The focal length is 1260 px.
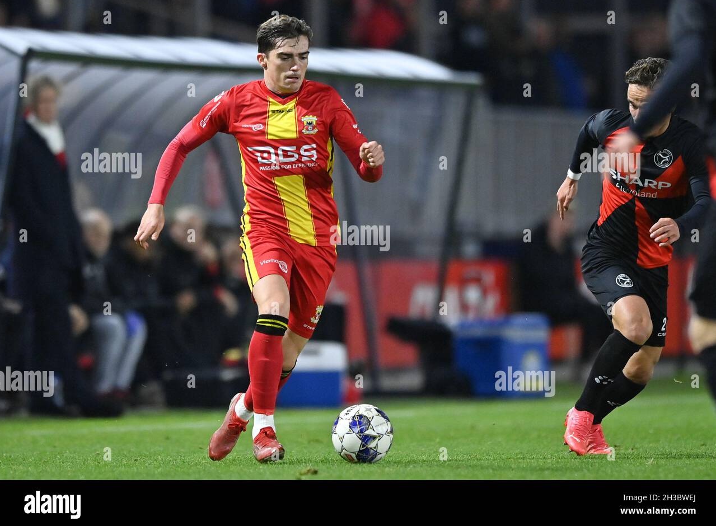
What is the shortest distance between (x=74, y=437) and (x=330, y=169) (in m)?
2.97

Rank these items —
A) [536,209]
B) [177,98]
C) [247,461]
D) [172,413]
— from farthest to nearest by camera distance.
[536,209] → [177,98] → [172,413] → [247,461]

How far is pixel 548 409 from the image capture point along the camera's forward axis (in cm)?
1180

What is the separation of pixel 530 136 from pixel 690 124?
423 inches

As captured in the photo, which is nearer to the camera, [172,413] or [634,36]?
[172,413]

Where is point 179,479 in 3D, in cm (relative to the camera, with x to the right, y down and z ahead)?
(-80, 97, 564)

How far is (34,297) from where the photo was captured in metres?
10.6

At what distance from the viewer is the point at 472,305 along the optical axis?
630 inches

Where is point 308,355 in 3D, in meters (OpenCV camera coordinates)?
(-0.48, 0.90, 12.27)

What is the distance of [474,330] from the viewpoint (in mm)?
13889

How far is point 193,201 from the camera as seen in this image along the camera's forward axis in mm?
14800

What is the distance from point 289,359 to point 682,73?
114 inches

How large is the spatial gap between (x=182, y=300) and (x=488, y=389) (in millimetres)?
3629

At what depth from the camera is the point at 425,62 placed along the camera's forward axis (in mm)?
14881

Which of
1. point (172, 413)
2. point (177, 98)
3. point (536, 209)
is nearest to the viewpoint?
point (172, 413)

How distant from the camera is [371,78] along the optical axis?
13.7 metres

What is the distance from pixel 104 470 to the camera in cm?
622

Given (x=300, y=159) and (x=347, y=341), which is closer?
(x=300, y=159)

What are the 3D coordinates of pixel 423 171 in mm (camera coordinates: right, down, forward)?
(801, -1119, 15373)

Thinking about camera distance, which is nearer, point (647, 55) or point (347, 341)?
point (347, 341)

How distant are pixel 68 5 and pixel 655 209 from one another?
9.50 meters

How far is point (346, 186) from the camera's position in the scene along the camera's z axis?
1444 cm

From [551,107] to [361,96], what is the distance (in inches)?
203
